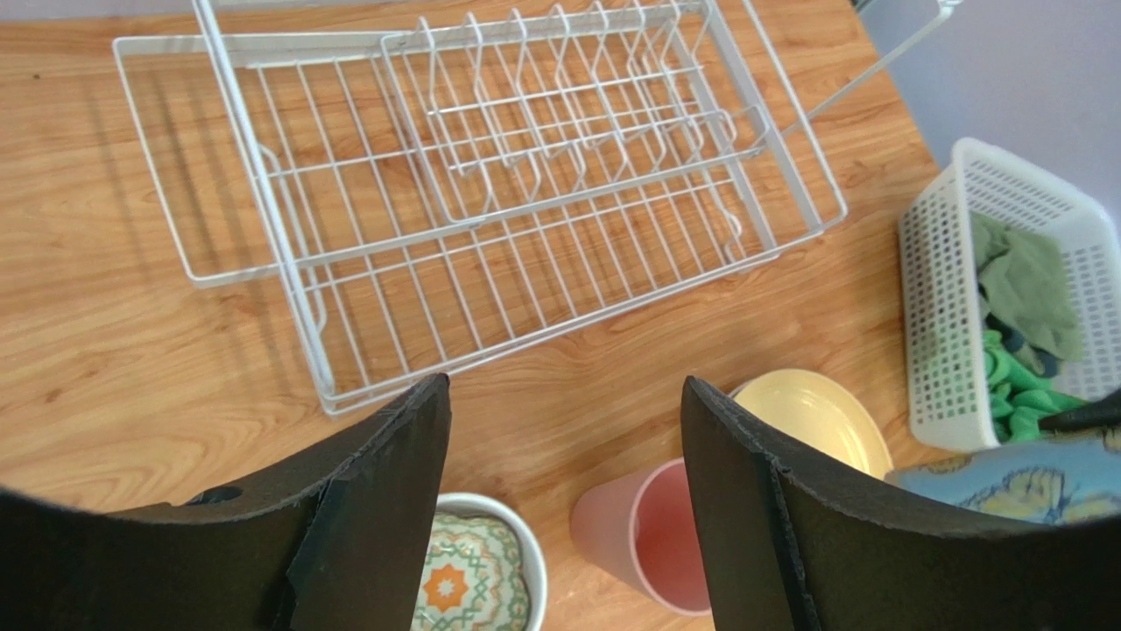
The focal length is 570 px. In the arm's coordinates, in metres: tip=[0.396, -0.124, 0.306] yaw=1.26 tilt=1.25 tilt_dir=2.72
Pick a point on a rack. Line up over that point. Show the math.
Rack: pixel (527, 198)
Where the gripper would land: (428, 480)
Offset right in the picture ≈ 0.059 m
Offset up in the picture ≈ 0.239 m
Picture right, in the arm's axes = (cos(yaw), sin(yaw)) = (cos(1.26), sin(1.26)) = (0.306, 0.952)
Picture up, in the arm's axes = (-sin(yaw), cos(yaw)) = (-0.952, 0.306)
Move = offset right × picture right + offset up × picture up = 0.059 × (0.306, 0.952) + 0.239 × (-0.952, 0.306) = (-0.209, 0.129) m
Target = tip + move = (0.396, -0.124) + (-0.209, 0.129) = (0.187, 0.005) m
Length of the move = √((-0.209)² + 0.129²) = 0.246 m
Lined up to begin with (within 0.02 m)? 0.246 ≥ 0.02, so no
